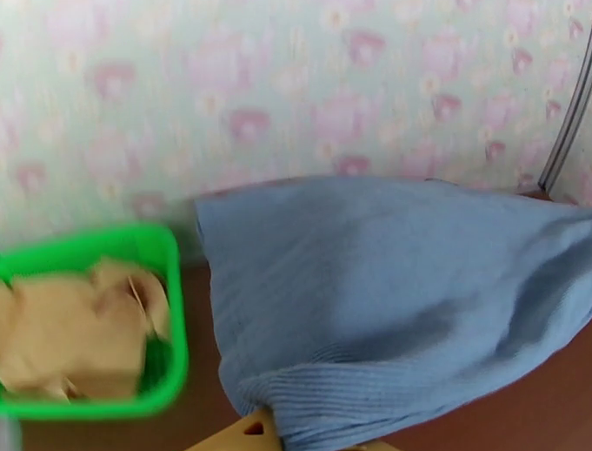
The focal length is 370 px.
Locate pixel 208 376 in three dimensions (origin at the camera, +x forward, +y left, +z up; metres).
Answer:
(0.424, 0.111, -0.189)

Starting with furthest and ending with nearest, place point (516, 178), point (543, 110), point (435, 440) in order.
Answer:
1. point (516, 178)
2. point (543, 110)
3. point (435, 440)

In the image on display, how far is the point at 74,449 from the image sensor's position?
0.329 meters

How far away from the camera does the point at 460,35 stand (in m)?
0.453

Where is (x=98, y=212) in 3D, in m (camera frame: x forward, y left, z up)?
(0.488, 0.294, 0.021)

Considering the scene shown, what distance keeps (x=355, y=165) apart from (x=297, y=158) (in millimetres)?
101

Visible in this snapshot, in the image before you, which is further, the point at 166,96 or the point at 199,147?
the point at 199,147

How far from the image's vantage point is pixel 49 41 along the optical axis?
0.998ft

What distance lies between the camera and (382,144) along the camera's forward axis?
562mm

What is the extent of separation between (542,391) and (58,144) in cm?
75.2

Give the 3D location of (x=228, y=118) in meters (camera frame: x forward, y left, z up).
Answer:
(0.460, 0.088, 0.139)

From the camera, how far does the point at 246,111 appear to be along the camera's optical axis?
46.1 centimetres

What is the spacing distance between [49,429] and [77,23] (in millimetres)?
509

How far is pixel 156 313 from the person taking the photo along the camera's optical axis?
16.01 inches

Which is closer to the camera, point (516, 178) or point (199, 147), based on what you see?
point (199, 147)

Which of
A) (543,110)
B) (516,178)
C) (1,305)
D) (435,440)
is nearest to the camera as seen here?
(435,440)

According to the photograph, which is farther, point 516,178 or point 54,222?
point 516,178

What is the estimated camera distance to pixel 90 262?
0.474 m

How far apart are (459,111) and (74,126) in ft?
1.927

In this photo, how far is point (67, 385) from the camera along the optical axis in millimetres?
322

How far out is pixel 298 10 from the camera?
1.257 feet

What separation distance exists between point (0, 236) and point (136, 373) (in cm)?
33.2

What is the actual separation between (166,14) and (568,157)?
0.870 m
